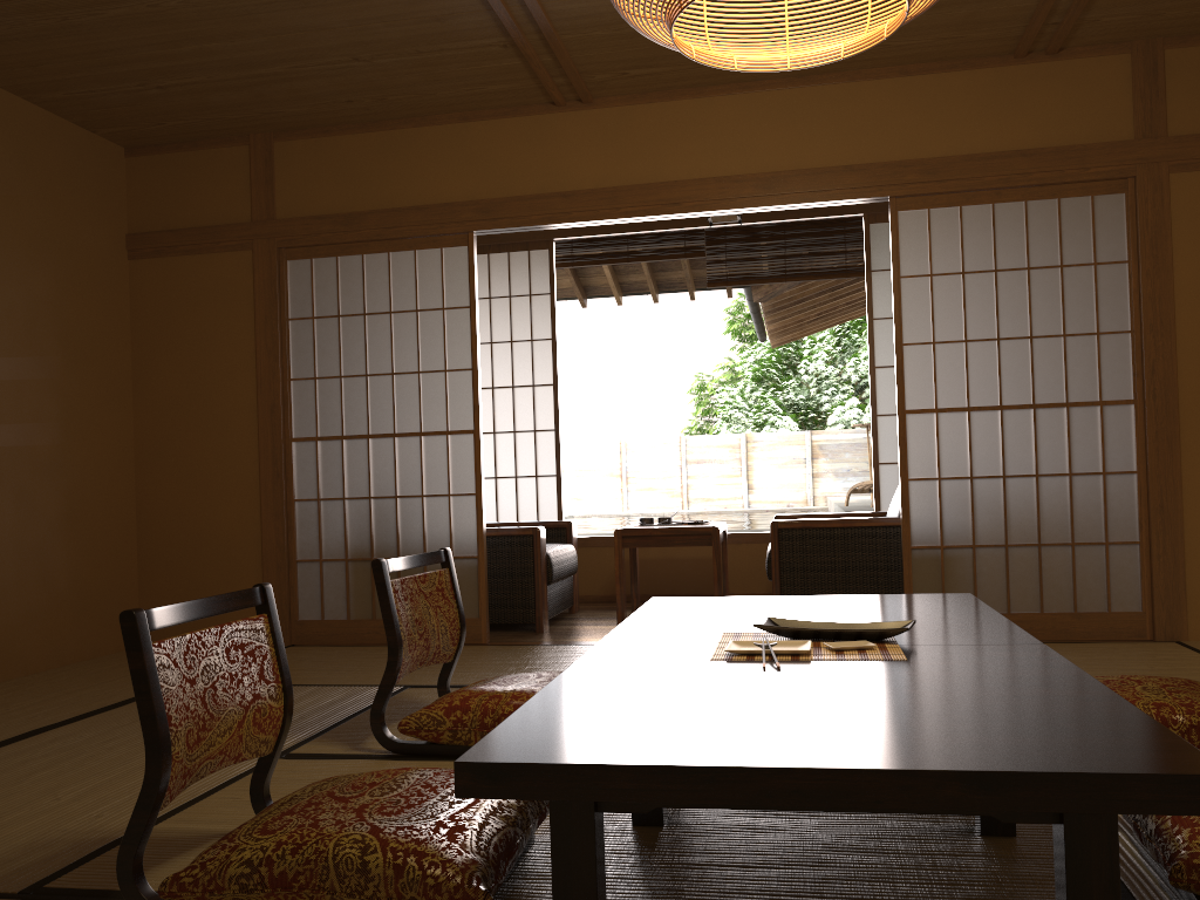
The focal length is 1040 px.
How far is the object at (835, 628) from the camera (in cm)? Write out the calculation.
Opposite edges: (756, 627), (908, 630)
Actual span ≈ 35.1 cm
Span in pixels = sqrt((908 - 756)^2 + (630 - 627)^2) = 152 px
Distance = focal length * actual span / span in pixels = 1040 * 35.1 / 152 = 240.2 cm
